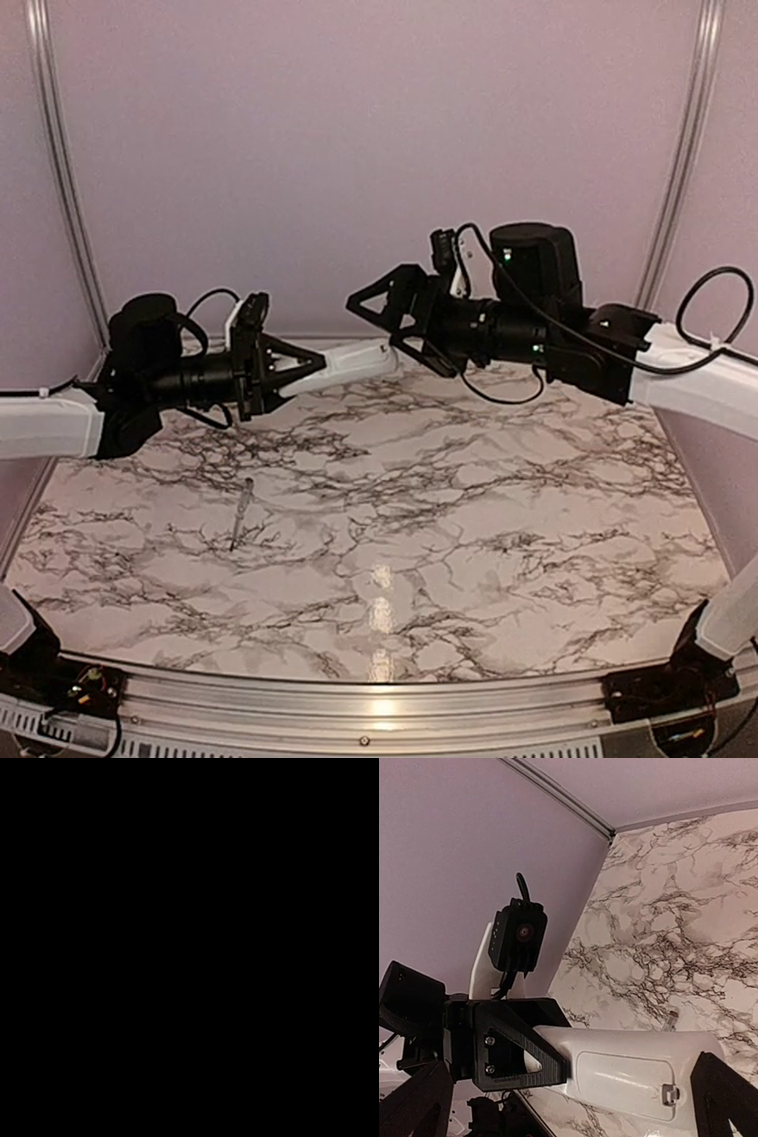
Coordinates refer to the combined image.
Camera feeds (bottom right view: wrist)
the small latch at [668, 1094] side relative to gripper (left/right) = Right.
